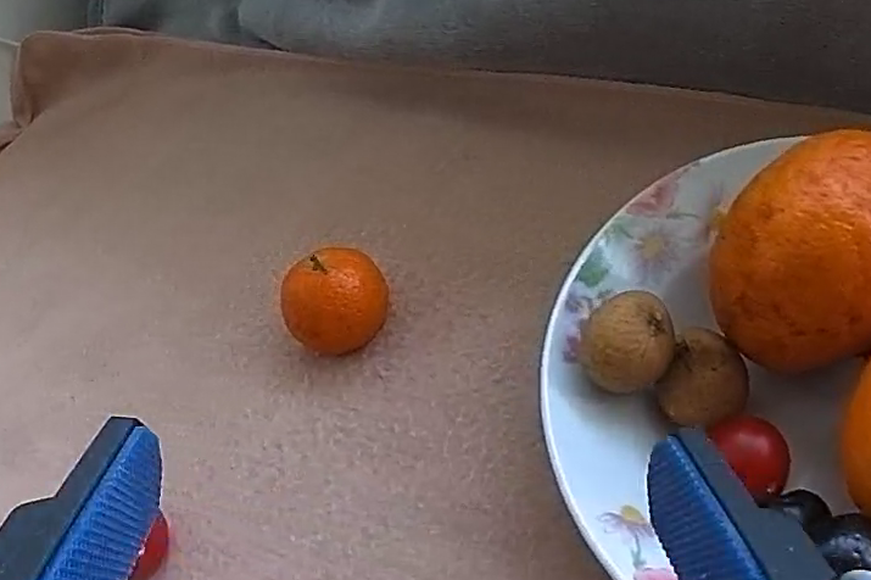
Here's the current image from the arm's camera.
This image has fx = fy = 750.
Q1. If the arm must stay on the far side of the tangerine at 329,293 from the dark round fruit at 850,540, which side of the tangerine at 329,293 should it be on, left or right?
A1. left

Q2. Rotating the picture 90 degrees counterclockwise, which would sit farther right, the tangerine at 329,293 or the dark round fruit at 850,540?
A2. the dark round fruit

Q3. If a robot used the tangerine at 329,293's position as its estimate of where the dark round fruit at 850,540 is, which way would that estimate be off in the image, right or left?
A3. left

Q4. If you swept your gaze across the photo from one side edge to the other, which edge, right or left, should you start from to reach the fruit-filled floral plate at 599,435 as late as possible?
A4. left

